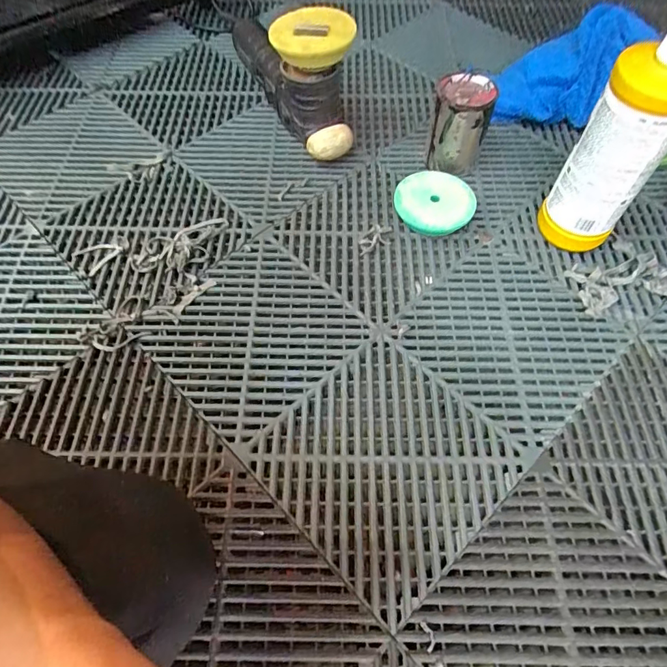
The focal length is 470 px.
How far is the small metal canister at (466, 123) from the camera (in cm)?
61.4
